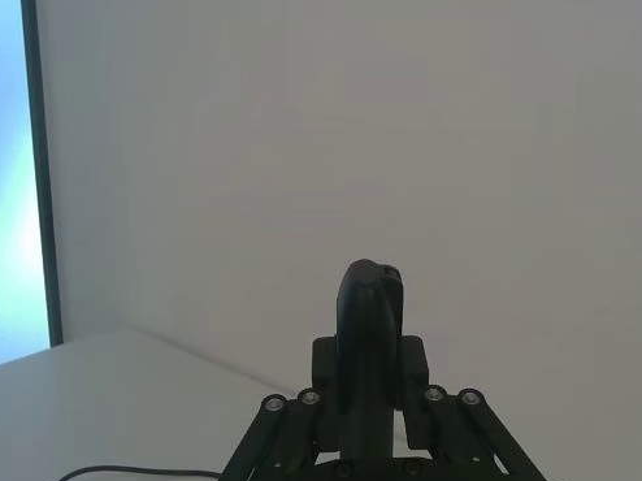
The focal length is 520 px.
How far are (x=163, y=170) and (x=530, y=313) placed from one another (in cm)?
52.6

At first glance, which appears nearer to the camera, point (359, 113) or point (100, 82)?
point (359, 113)

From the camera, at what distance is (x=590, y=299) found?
42.5cm

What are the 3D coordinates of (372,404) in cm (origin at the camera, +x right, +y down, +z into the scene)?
(1.5, 4.8, 15.0)

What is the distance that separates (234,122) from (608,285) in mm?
449

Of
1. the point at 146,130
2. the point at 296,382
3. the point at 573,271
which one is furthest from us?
the point at 146,130

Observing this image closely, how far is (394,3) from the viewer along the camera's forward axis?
1.590ft

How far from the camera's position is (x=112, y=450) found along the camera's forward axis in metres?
0.537

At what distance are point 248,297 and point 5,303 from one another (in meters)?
0.623

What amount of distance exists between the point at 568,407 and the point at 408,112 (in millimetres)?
313

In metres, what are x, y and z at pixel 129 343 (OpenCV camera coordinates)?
(-0.292, 0.158, 0.793)

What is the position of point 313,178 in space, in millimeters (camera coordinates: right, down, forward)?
(-8, -69, 578)

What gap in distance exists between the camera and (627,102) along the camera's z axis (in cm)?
38.5

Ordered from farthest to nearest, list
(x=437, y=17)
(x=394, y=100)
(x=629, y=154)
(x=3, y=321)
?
(x=3, y=321)
(x=394, y=100)
(x=437, y=17)
(x=629, y=154)

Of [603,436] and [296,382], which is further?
[296,382]

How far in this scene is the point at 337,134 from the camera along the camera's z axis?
550mm

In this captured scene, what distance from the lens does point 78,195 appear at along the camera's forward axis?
0.890 meters

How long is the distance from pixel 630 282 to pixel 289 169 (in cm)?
36.7

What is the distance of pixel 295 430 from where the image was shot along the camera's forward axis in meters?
0.136

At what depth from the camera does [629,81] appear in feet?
1.252

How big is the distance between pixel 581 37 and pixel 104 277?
31.00 inches

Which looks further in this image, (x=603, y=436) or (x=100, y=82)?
(x=100, y=82)

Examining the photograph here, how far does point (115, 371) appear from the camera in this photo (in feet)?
2.322
